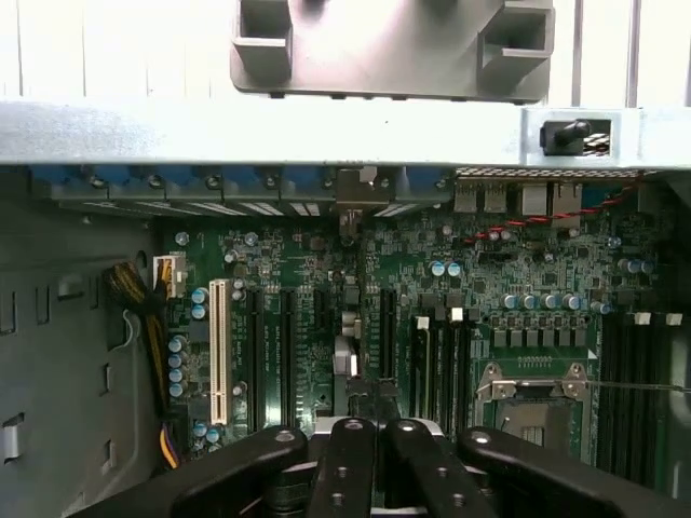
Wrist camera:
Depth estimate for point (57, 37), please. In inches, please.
10.4 inches

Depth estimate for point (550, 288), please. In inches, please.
10.6 inches

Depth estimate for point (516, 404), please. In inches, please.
10.6 inches

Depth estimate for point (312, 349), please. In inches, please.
10.4 inches

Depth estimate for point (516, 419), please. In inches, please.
10.6 inches

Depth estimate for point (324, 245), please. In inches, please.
10.3 inches

